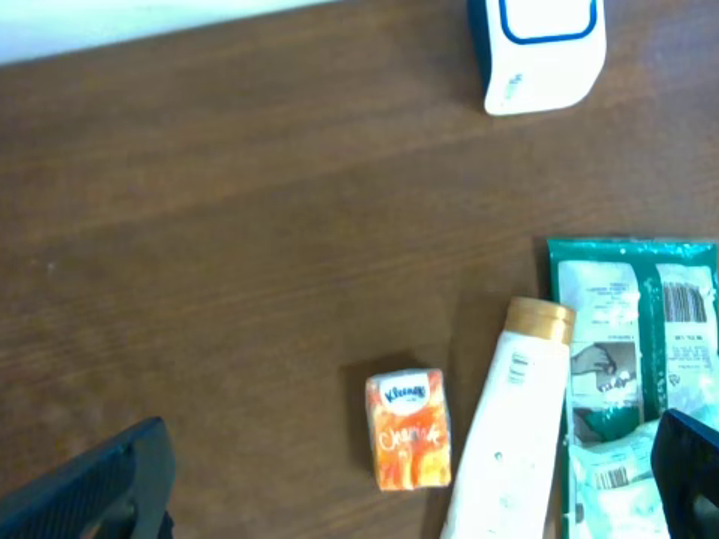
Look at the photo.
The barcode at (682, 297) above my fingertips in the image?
Yes

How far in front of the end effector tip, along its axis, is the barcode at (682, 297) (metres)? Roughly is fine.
~0.26m

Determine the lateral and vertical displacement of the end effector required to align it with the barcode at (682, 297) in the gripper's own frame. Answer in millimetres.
Right: 207mm, down: 112mm

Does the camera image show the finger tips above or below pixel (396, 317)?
Below

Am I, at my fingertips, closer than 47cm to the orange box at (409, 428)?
Yes

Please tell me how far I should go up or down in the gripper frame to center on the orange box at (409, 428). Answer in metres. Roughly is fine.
Down: 0.17m

